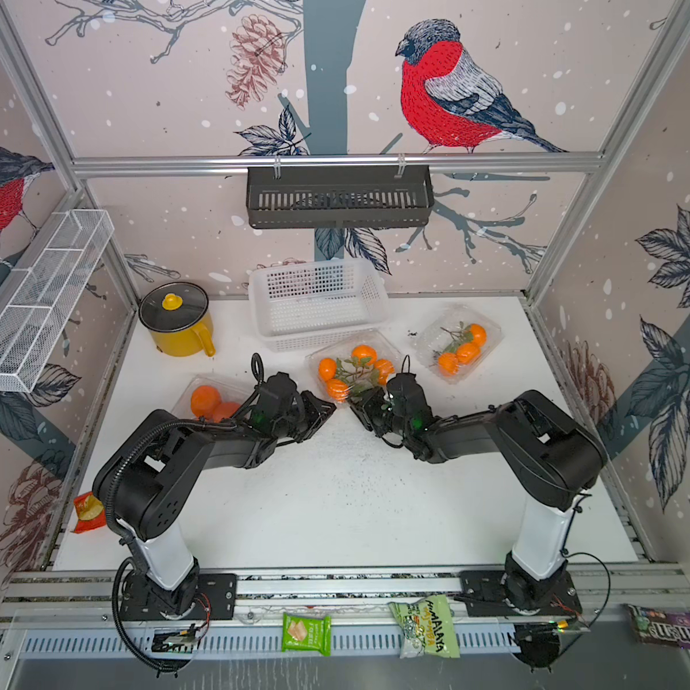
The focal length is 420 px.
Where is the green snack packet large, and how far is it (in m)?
(429, 627), 0.706 m
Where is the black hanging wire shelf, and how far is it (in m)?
(276, 199), 0.956 m
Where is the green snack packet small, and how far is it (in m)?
(298, 632), 0.699 m
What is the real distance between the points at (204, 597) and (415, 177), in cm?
94.7
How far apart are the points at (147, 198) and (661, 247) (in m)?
1.090
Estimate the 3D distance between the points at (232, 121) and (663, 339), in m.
0.956
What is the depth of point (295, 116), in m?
0.903
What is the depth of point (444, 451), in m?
0.704
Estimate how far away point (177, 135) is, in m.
0.920
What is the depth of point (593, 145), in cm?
93.1
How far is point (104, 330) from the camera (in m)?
1.174
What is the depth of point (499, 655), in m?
0.697
